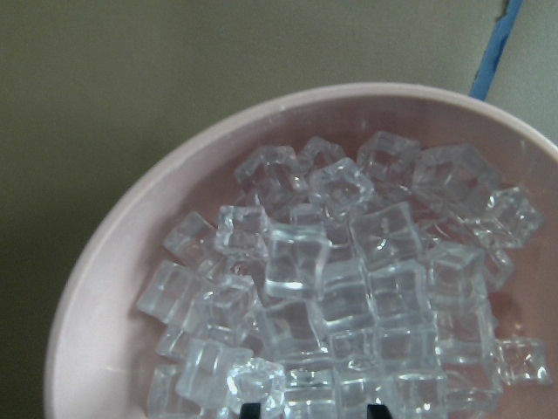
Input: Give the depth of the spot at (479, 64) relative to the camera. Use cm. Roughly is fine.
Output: 22 centimetres.
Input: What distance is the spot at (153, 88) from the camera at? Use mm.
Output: 199 millimetres.
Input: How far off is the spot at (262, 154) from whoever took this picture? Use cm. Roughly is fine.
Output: 17 centimetres.
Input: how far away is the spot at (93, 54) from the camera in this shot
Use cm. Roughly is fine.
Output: 19 centimetres.
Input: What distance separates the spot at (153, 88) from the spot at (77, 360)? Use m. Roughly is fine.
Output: 0.13 metres.
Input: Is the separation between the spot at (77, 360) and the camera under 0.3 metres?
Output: Yes.
